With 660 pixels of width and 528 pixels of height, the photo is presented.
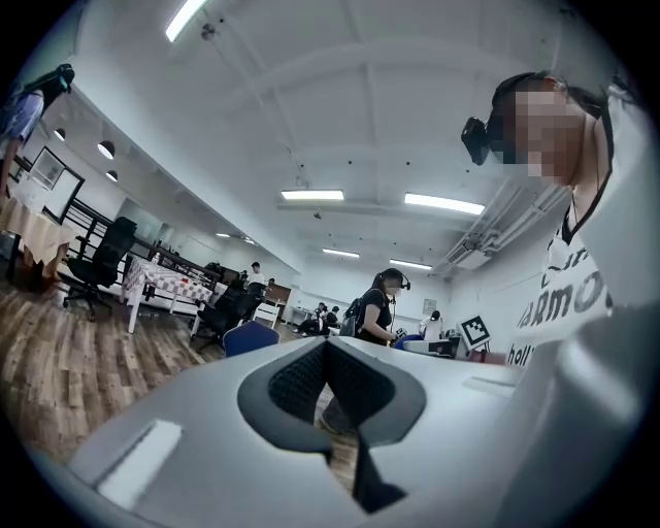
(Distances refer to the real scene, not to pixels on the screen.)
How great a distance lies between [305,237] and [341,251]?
173.0 cm

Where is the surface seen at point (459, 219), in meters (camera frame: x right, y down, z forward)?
(2.890, -0.907, 2.683)

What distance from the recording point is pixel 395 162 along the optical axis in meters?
2.39

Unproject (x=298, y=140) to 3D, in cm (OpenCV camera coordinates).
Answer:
(-51.5, -231.5, 252.5)

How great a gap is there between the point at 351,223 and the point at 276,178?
234.0cm

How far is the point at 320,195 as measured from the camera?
2.56 meters

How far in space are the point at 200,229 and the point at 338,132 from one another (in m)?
6.42

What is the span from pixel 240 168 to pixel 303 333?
5119 millimetres

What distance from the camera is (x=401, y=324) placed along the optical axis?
4.84 m

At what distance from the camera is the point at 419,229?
3628 millimetres

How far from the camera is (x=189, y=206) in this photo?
494.9 cm

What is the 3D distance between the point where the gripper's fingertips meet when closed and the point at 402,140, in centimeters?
302.7

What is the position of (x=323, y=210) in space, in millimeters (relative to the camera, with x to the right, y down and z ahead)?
(-56, -1300, 3900)

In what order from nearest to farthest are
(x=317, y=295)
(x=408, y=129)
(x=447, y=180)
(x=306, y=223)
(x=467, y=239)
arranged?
(x=408, y=129), (x=447, y=180), (x=467, y=239), (x=306, y=223), (x=317, y=295)

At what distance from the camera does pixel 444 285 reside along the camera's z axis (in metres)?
4.85

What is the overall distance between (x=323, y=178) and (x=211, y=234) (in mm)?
5583

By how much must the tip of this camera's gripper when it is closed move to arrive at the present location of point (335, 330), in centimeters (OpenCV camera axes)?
(16.9, 115.7, 245.1)

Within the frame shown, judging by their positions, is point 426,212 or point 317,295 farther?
point 317,295

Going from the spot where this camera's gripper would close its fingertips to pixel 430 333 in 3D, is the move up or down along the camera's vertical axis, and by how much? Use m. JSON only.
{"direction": "down", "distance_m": 1.564}

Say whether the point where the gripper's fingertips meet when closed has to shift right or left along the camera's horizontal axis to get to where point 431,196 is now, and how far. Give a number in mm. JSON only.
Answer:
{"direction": "right", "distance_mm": 1499}

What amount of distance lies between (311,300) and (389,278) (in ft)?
16.44

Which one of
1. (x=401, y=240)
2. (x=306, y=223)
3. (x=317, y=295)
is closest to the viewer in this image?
(x=401, y=240)

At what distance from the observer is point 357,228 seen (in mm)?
4491

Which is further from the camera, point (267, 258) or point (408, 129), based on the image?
point (267, 258)

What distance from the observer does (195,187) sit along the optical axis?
7.233ft

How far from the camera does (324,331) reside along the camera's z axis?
4158 mm

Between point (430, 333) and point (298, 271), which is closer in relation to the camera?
point (430, 333)
